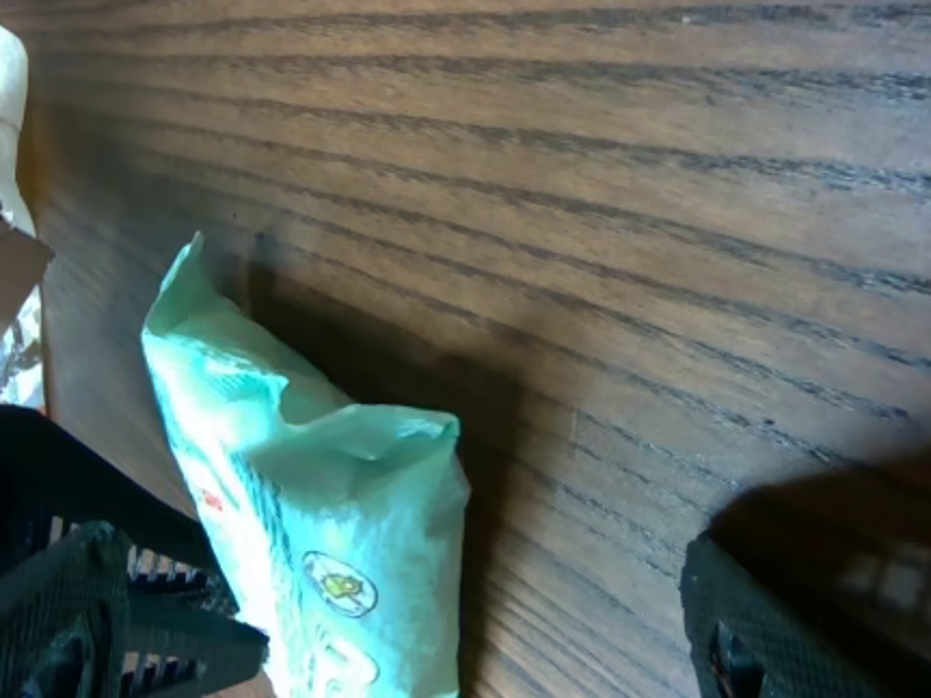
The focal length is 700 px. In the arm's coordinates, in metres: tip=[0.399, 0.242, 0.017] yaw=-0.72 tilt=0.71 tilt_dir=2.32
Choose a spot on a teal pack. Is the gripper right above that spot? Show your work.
Teal pack: at (327, 482)
Spot straight below the gripper: (533, 474)
Offset right in the image ≈ -0.020 m
Offset up in the image ≈ 0.003 m
Image right, in the arm's axes = (cos(yaw), sin(yaw)) = (cos(-0.72), sin(-0.72)) = (0.752, -0.659)
Image up, in the arm's axes = (-sin(yaw), cos(yaw)) = (0.659, 0.752)
Move = offset right × image right + offset up × image up = -0.020 × (0.752, -0.659) + 0.003 × (0.659, 0.752) = (-0.013, 0.015) m
Target = tip + move = (0.399, 0.242) + (-0.013, 0.015) = (0.386, 0.257) m
Distance to move = √((-0.013)² + 0.015²) = 0.01985 m
Lined up (within 0.02 m)? 0.01985 < 0.02, so yes
